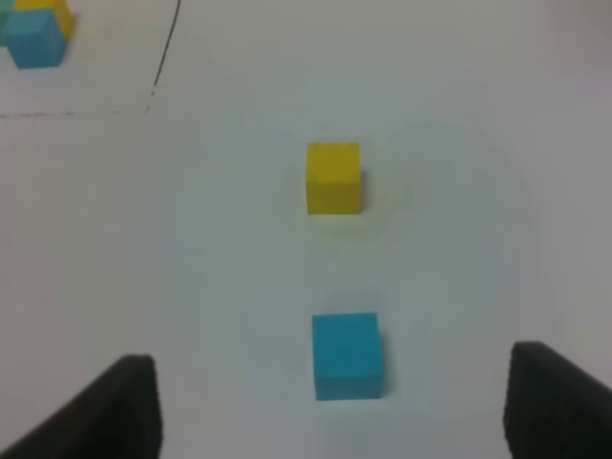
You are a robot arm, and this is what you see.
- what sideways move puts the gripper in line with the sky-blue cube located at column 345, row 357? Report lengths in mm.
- right 25 mm
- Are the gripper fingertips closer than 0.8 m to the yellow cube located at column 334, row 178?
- yes
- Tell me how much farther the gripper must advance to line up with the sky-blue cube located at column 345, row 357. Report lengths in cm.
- 18.6 cm
